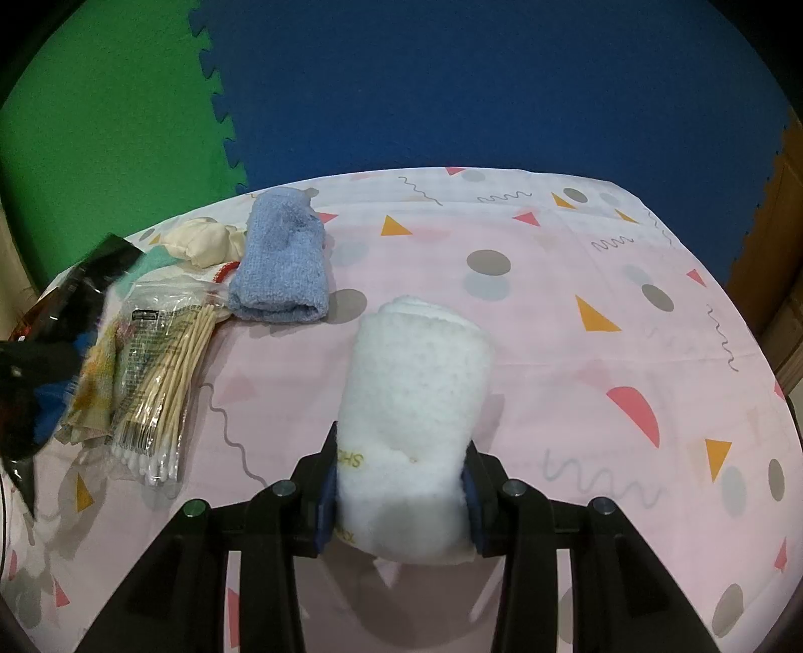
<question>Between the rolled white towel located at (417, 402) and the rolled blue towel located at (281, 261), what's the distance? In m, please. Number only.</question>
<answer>0.125</answer>
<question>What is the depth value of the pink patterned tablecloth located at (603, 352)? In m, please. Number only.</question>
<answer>0.144</answer>
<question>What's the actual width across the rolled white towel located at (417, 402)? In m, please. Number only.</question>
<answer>0.042</answer>
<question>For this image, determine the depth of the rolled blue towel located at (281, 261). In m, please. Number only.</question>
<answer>0.166</answer>
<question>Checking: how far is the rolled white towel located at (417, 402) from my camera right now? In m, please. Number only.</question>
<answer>0.087</answer>
